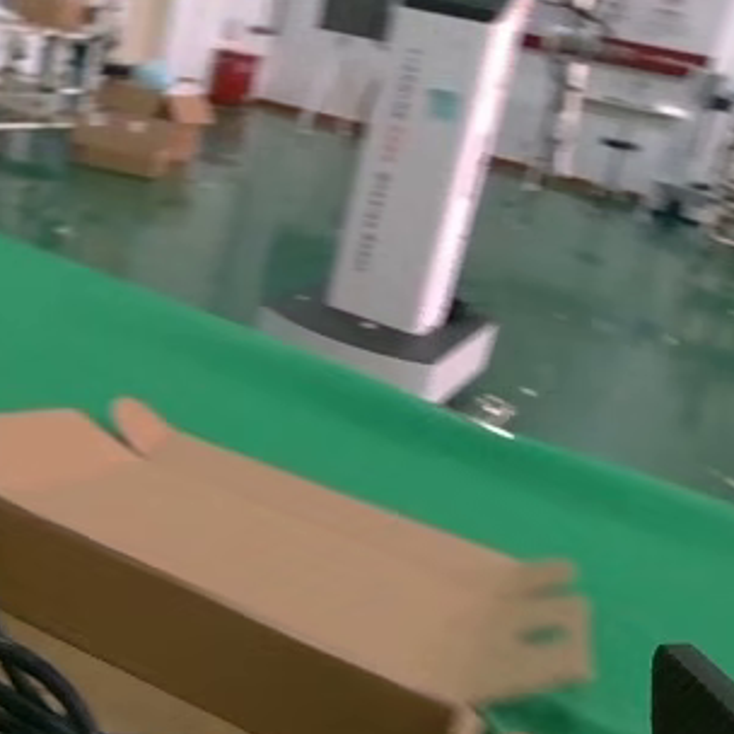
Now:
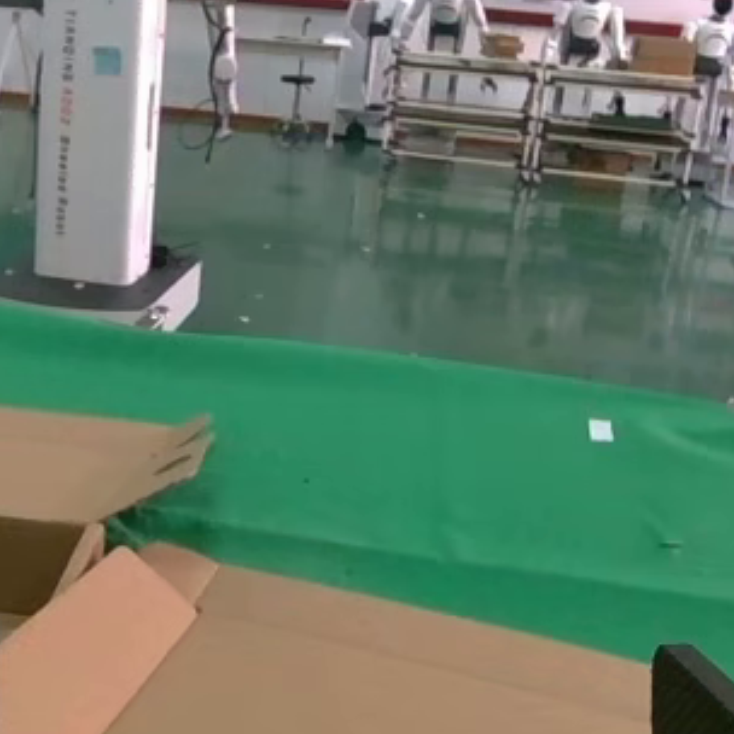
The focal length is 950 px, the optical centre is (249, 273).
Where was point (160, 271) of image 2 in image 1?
[454, 327]
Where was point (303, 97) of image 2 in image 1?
[621, 164]
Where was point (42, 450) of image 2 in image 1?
[378, 561]
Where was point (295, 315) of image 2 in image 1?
[582, 398]
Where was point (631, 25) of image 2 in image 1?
out of view
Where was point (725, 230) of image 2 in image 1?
out of view
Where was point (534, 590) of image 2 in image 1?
out of view
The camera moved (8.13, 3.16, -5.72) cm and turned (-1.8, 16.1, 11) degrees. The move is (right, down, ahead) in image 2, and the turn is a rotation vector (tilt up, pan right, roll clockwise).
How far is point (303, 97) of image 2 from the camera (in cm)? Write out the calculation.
Match in image 1: (621, 164)
Lens distortion: small
With the camera's turn undone = (621, 164) rotated by (1.8, -16.1, -11) degrees = (311, 101)
Parallax in x = 311 - 303 = 8 px, too small to triangulate
Depth by eye ≈ 666.3 cm
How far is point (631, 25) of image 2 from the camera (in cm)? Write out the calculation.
Match in image 1: out of view, so can't triangulate
Depth by eye ≈ 626.2 cm
